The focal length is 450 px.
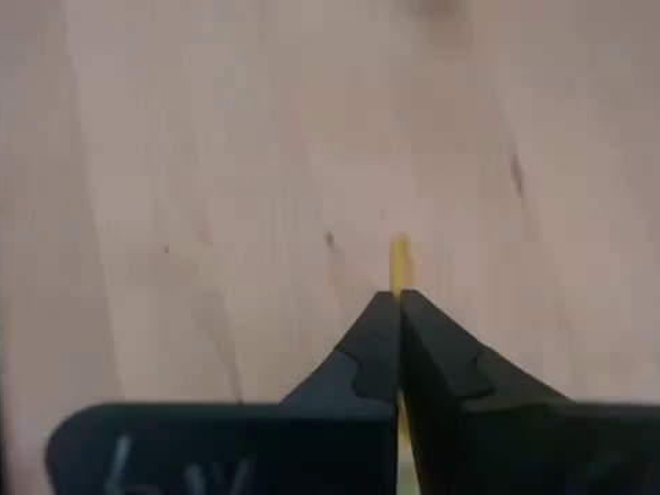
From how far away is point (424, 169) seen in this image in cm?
19.4

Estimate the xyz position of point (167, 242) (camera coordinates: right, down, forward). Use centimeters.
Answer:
(-6.8, -0.2, 18.7)

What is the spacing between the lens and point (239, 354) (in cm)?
18.0

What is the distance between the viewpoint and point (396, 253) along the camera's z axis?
0.19 metres

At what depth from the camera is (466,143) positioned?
0.20 metres

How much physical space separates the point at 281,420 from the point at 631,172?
21.8 centimetres

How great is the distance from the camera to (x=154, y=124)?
0.644 ft

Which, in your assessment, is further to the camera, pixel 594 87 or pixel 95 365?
pixel 594 87

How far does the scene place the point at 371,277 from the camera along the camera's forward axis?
185 mm

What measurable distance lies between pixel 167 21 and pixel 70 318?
138 mm

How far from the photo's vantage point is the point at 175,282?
0.605 ft

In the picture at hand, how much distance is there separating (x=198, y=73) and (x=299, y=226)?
84 mm

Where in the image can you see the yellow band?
(399, 257)

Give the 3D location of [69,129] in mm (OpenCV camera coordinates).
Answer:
(-113, -51, 196)

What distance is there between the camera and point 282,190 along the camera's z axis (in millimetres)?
192
